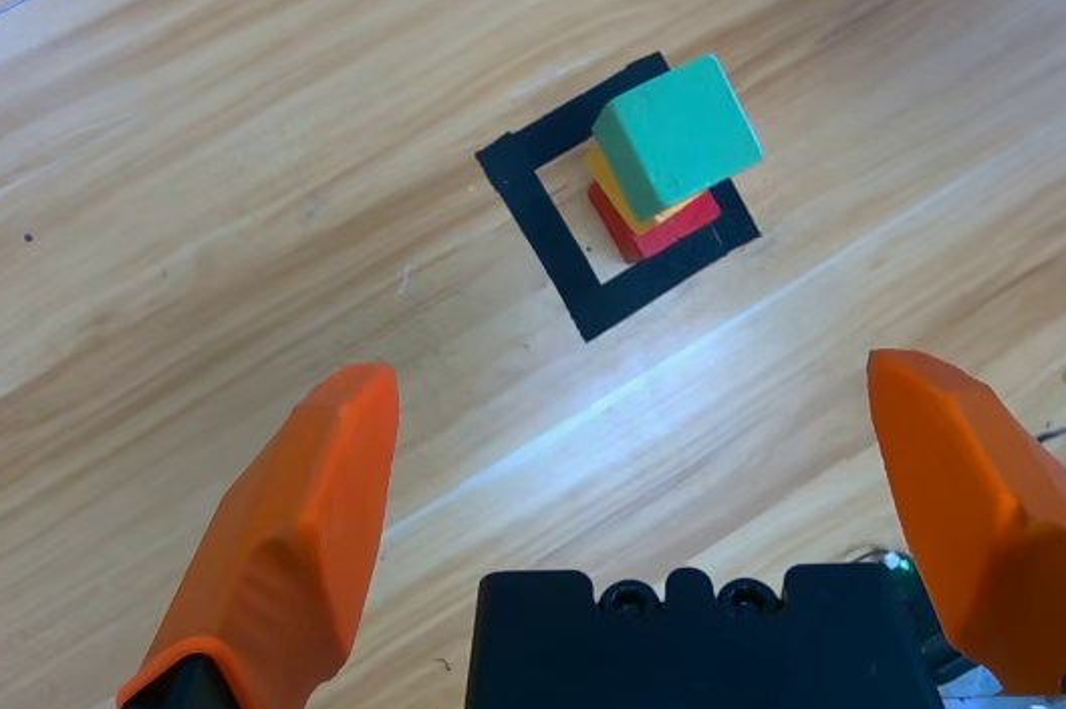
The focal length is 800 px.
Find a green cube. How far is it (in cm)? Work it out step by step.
Location: (676, 135)
Edges: (614, 166), (738, 104)
Span in pixels = √((738 − 614)² + (166 − 104)²) = 139 px
Physical span ≈ 4.7 cm
Depth = focal length × physical span ÷ span in pixels = 800 × 4.7 ÷ 139 = 27.1 cm
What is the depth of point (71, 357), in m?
0.349
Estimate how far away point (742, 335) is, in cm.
39.1
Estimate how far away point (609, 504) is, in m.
0.384
